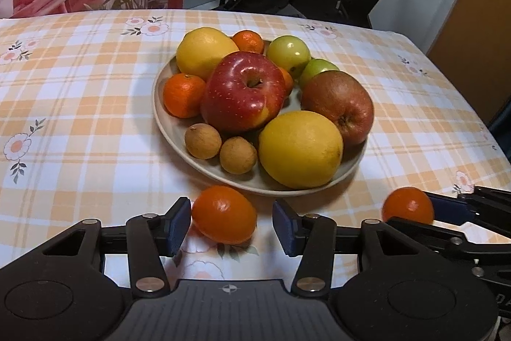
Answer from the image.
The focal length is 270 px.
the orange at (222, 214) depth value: 156 millimeters.
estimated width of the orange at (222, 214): 41 millimeters.
